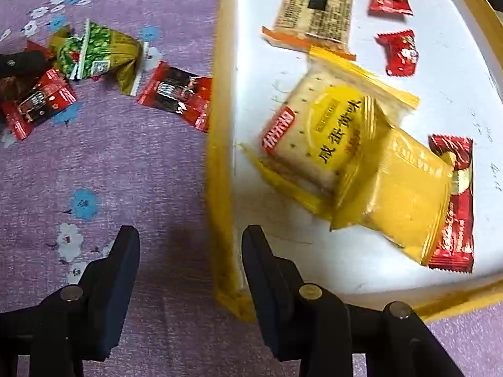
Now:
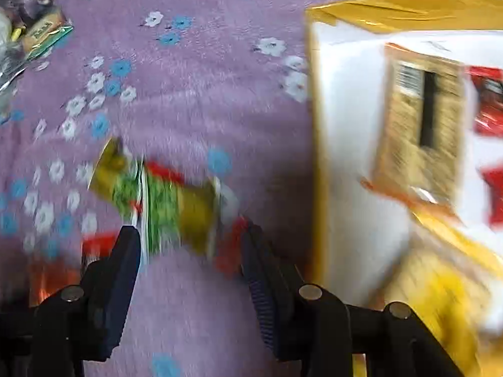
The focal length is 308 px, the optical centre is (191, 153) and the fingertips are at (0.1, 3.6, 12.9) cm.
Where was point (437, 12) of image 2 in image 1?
out of view
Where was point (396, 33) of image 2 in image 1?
out of view
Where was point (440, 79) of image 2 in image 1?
out of view
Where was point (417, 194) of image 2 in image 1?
[307, 35]
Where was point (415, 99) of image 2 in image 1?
out of view
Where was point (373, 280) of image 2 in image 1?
[274, 98]
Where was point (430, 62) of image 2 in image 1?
out of view
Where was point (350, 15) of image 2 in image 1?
out of view
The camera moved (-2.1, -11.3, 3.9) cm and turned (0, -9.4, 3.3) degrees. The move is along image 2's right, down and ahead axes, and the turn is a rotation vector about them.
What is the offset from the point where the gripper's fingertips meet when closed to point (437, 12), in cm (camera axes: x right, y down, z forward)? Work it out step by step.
Same point in image 1: out of view, so can't triangulate
Depth ≈ 16.4 cm
Right of the camera ≈ 19.3 cm
Down from the camera ≈ -11.1 cm
From the fingertips = (right, down, depth) - fingertips = (19.3, -11.1, 16.4) - (0.1, 3.6, 12.9) = (19.2, -14.7, 3.5) cm
Between the fingers? no
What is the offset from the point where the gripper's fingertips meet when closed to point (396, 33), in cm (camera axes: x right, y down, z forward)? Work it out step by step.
Same point in image 1: out of view, so can't triangulate
Depth ≈ 19.2 cm
Right of the camera ≈ 16.4 cm
Down from the camera ≈ -9.6 cm
From the fingertips = (right, down, depth) - fingertips = (16.4, -9.6, 19.2) - (0.1, 3.6, 12.9) = (16.3, -13.2, 6.3) cm
Between the fingers? no
